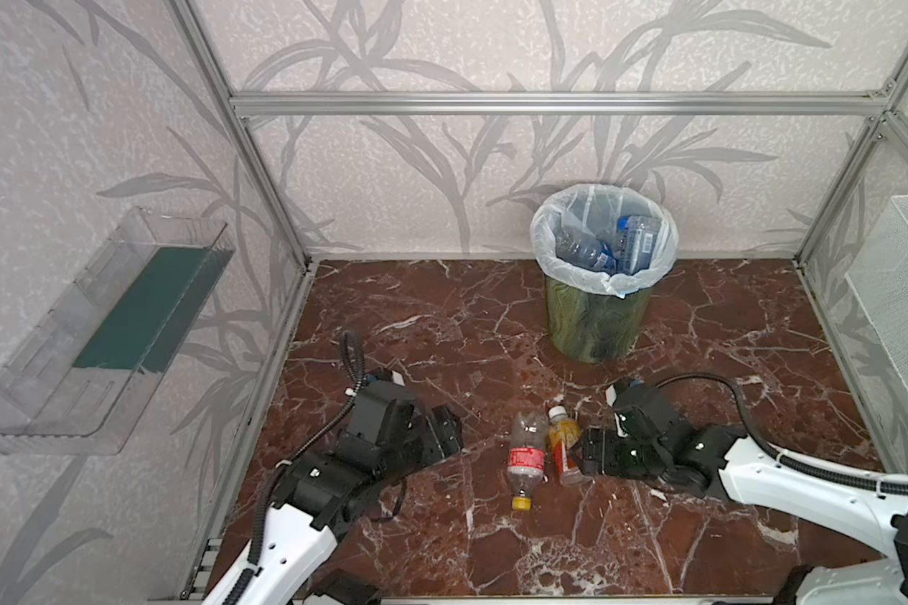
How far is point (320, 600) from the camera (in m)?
0.639
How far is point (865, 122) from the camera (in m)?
1.018
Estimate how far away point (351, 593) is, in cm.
66.0
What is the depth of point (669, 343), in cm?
108.7
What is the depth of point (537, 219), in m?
0.936
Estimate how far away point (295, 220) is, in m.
1.193
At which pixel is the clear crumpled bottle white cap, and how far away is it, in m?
(574, 243), 0.978 m
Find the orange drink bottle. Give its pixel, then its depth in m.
(563, 431), 0.898 m
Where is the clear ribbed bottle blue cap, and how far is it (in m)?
(640, 233), 0.913 m
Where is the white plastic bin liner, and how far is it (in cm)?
(602, 202), 98.8 cm
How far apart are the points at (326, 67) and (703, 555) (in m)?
1.036
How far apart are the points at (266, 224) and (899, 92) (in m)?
1.262
